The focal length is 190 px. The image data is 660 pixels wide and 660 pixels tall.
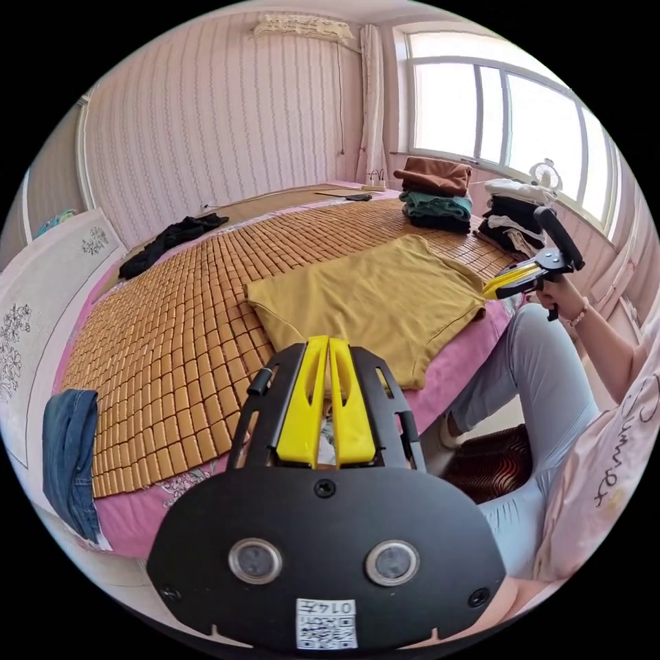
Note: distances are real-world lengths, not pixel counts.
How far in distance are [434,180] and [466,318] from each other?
0.683 metres

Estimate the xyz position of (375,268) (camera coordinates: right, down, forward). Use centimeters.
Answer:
(10.8, -16.9, 45.7)

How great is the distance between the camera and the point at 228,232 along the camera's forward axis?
806 millimetres

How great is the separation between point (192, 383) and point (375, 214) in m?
0.988

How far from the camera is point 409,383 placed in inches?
9.89

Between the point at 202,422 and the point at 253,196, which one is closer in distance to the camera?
the point at 202,422

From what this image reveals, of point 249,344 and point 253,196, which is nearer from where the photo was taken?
point 249,344

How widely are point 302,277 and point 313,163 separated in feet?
7.484

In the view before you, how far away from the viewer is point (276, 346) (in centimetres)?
29.2

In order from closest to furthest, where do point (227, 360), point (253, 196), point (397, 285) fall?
point (227, 360), point (397, 285), point (253, 196)

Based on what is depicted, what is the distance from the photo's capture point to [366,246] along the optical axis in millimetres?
571

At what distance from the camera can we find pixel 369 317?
34.5 centimetres

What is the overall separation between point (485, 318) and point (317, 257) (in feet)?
1.515

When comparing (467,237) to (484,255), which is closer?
(484,255)

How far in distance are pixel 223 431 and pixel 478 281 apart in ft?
1.958

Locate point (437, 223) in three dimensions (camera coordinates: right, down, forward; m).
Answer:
(0.460, -0.488, 0.679)

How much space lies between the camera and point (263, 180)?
1.579 meters

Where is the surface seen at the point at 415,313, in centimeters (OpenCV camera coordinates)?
(16.0, -4.3, 34.6)

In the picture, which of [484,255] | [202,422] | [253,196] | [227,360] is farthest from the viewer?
[253,196]

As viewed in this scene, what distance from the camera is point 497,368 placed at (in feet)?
1.481

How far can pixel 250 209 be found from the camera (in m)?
1.150

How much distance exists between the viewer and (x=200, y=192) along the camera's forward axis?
1301 millimetres

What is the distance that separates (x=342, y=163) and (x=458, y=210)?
83.79 inches
